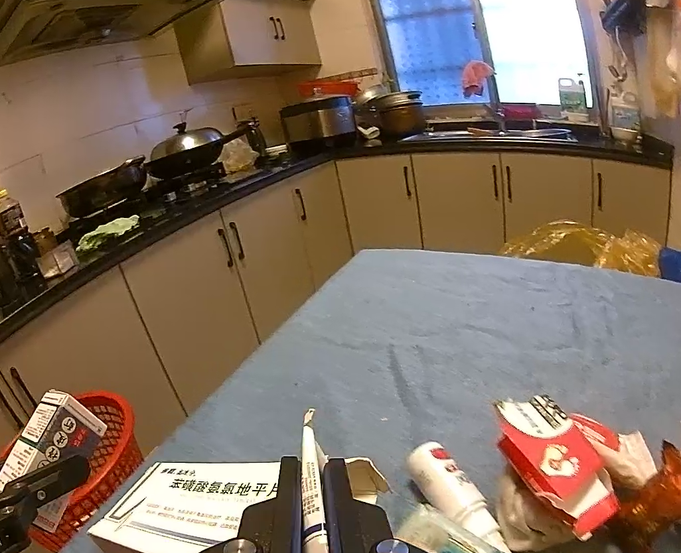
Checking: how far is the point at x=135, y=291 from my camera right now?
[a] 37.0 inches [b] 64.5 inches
[a]
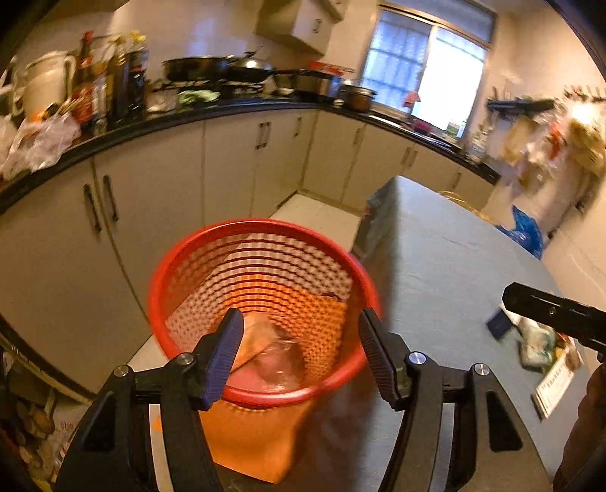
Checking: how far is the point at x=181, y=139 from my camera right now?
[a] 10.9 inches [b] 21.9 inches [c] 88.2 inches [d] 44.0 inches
[b]
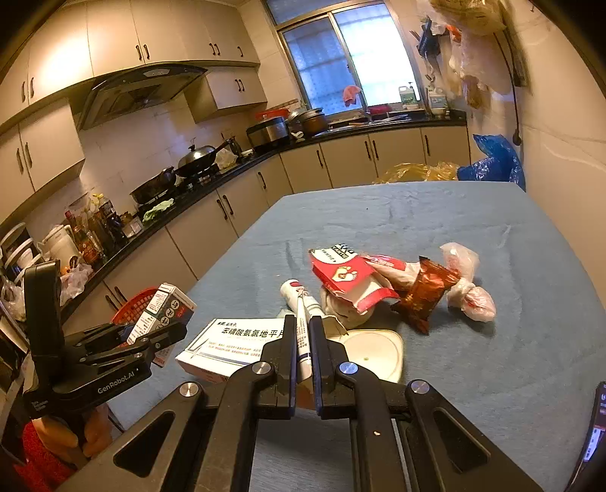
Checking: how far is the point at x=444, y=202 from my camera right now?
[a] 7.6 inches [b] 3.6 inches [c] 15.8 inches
[c]
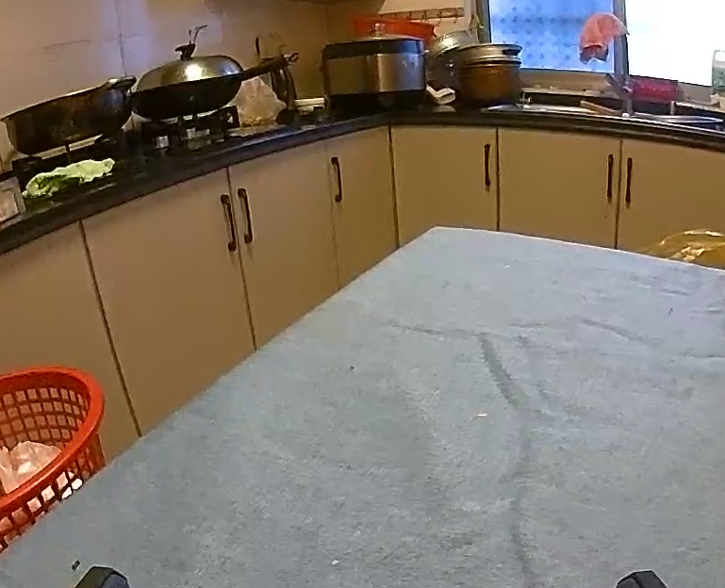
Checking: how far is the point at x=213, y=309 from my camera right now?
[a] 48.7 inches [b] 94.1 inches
[a]
